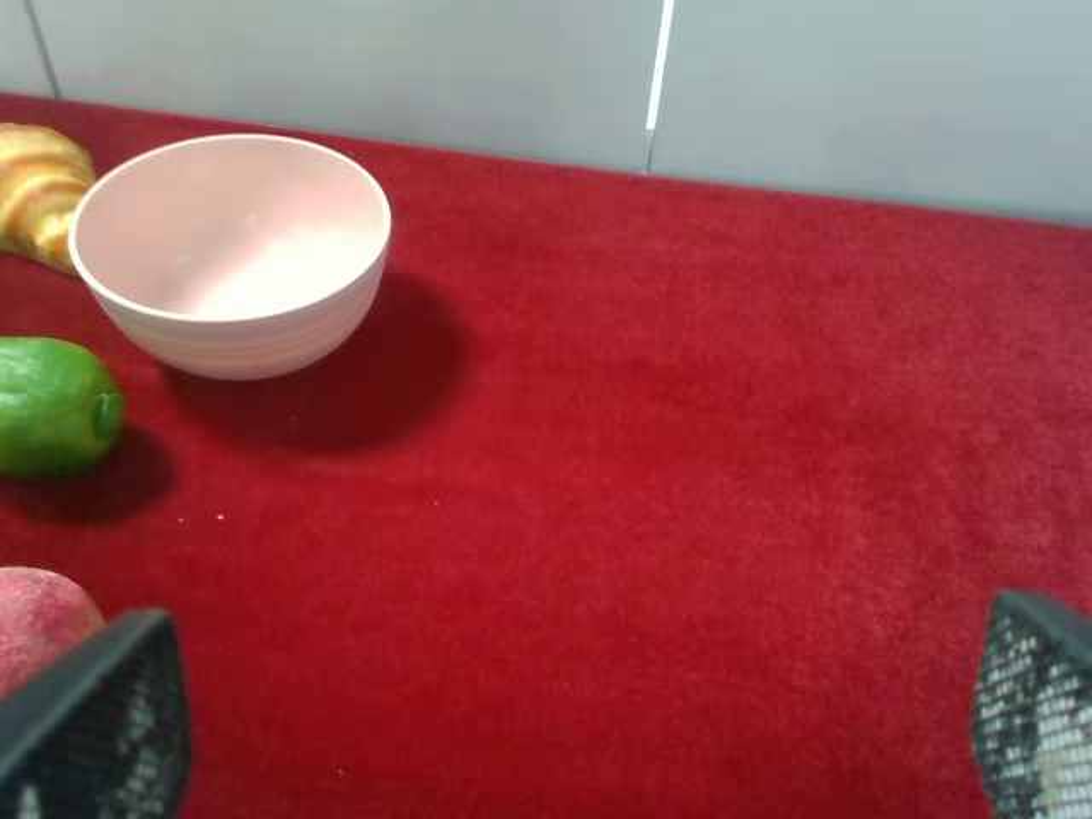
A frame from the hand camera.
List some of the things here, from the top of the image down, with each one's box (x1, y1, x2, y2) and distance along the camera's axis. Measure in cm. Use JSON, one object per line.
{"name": "golden croissant", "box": [0, 123, 96, 275], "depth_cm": 57.0}
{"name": "pink bowl", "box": [68, 135, 391, 380], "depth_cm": 56.0}
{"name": "green lime", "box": [0, 338, 125, 476], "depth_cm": 43.5}
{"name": "red peach", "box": [0, 566, 104, 698], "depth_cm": 35.5}

